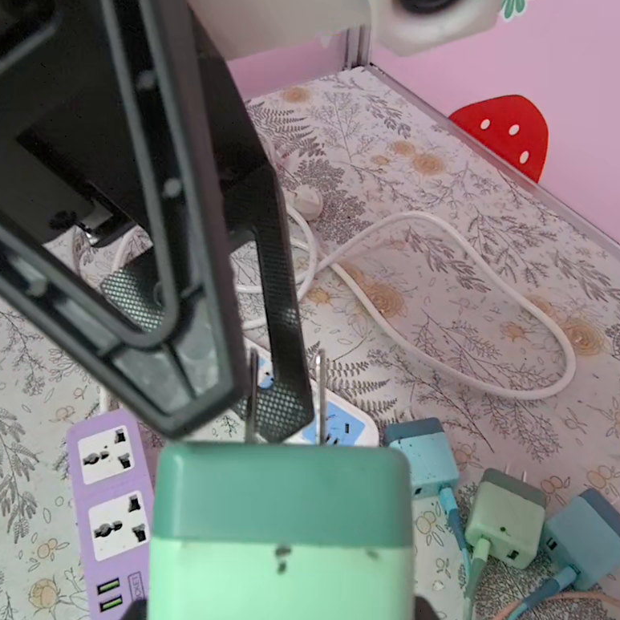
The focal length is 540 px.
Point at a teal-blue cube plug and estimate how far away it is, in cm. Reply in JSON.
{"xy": [591, 540], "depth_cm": 33.7}
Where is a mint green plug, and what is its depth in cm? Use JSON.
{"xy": [281, 543], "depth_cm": 7.8}
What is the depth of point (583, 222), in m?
0.573
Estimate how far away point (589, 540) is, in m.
0.337
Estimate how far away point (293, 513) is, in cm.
7.9
